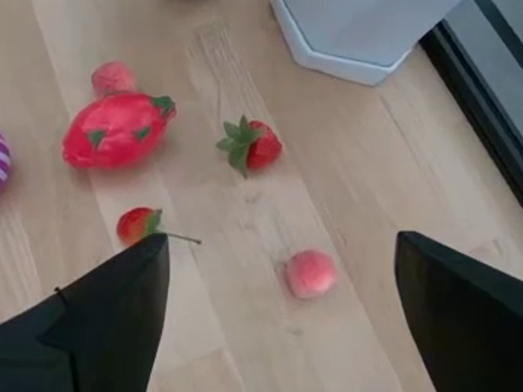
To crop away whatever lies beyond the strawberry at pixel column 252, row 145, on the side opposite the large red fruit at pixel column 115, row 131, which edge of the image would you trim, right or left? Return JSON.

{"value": "right"}

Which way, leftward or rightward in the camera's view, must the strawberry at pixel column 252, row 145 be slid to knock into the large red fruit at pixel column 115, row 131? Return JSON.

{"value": "leftward"}

